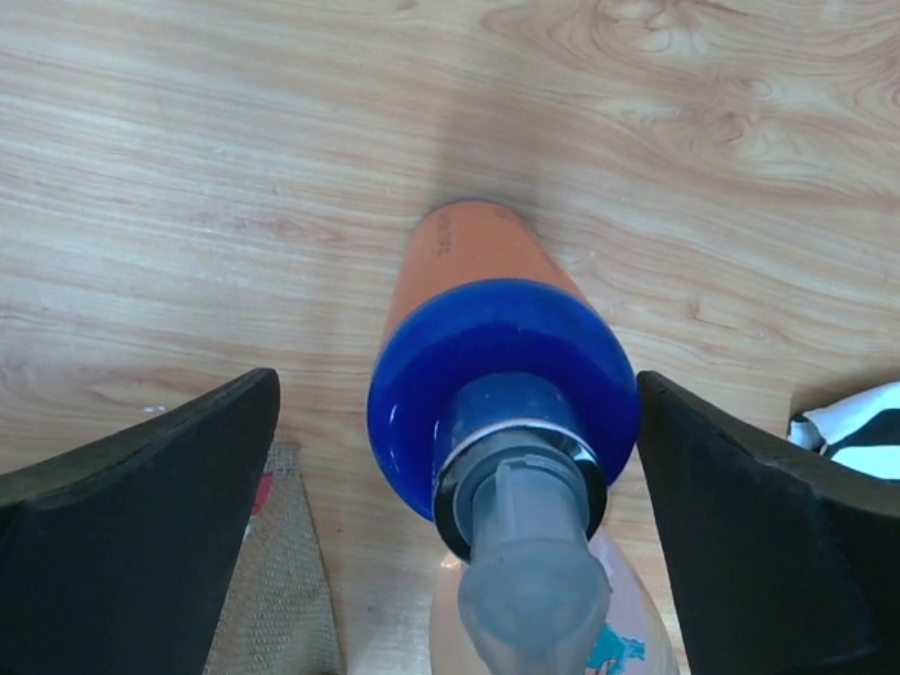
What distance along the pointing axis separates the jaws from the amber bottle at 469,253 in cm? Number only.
2.3
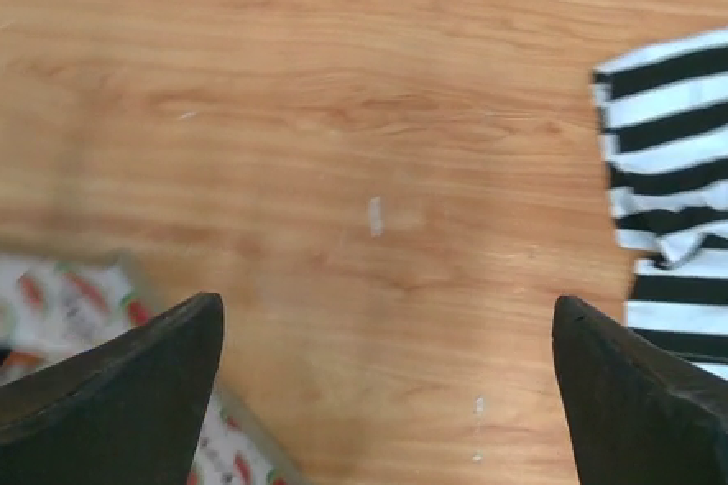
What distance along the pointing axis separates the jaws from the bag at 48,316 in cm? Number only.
9.4
